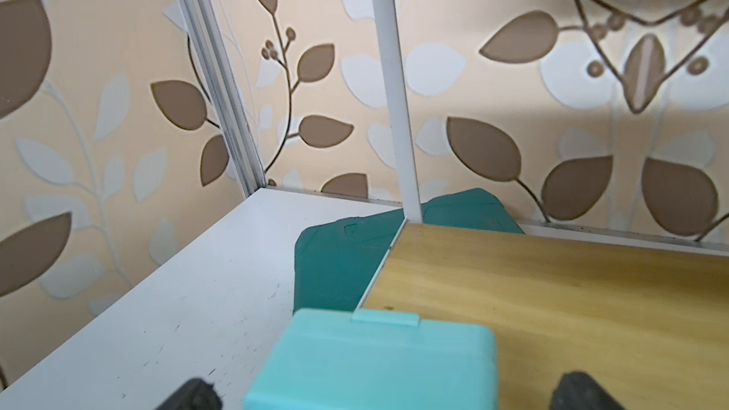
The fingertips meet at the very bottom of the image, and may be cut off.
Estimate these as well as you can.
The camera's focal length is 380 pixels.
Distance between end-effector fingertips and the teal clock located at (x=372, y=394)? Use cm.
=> roughly 0.8 centimeters
